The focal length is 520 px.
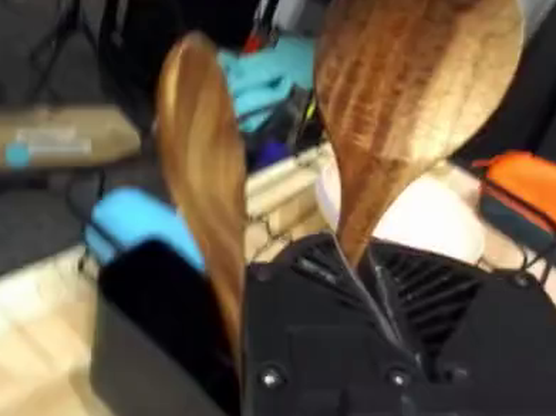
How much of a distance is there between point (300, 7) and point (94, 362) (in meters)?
2.884

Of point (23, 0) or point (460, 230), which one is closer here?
point (460, 230)

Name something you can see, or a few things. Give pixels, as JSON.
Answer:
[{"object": "tall black utensil cup", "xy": [157, 344]}, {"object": "light-brown wooden spoon", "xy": [418, 67]}]

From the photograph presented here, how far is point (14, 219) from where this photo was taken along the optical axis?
1488mm

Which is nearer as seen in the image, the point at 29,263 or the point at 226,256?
the point at 226,256

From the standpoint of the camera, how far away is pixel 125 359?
247 mm

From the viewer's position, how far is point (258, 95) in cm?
199.7

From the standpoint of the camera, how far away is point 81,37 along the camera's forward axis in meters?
2.627

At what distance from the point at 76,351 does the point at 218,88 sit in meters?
0.219

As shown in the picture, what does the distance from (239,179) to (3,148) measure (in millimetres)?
1603

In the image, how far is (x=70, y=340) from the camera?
35.3 cm

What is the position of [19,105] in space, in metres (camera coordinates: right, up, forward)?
(-1.043, 0.413, 2.002)

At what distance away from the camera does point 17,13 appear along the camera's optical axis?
8.618 feet

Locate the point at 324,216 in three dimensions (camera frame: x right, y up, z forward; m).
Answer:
(0.046, -0.008, 0.523)

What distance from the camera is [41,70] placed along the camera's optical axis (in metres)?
2.282

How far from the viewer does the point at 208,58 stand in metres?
0.229

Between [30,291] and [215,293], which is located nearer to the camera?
[215,293]

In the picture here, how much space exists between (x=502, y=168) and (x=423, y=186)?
15.2 centimetres
